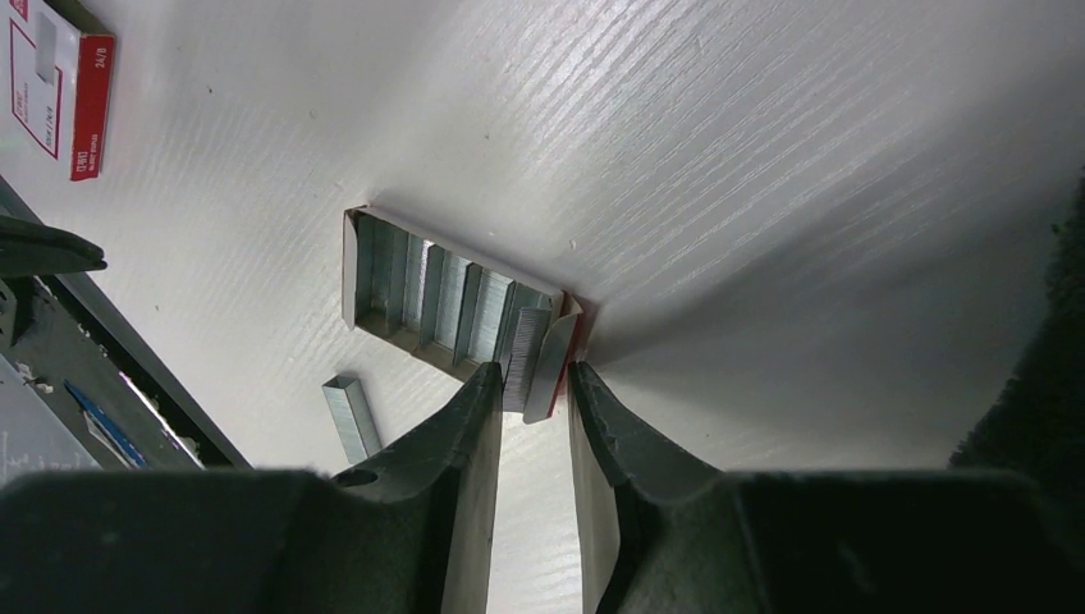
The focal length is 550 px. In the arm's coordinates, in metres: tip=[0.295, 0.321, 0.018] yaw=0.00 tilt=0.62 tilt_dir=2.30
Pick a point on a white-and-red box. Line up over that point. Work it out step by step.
White-and-red box: at (62, 41)
Spot straight below the gripper: (540, 364)
Gap right in the image ≈ -0.175 m
Gap up in the image ≈ 0.081 m
Image right, in the arm's axes = (cos(yaw), sin(yaw)) = (cos(0.00), sin(0.00)) = (1.000, 0.000)
Image up, in the arm's axes = (-sin(yaw), cos(yaw)) = (0.000, 1.000)
Move = gap right * image right + gap up * image up = -0.175 * (1.000, 0.000) + 0.081 * (0.000, 1.000) = (-0.175, 0.081) m
New position = tip + move = (0.295, 0.321) + (-0.175, 0.081) = (0.120, 0.402) m
Distance to move = sqrt((-0.175)^2 + 0.081^2) = 0.193 m
Lined up before the move (within 0.02 m)? 0.193 >= 0.02, so no
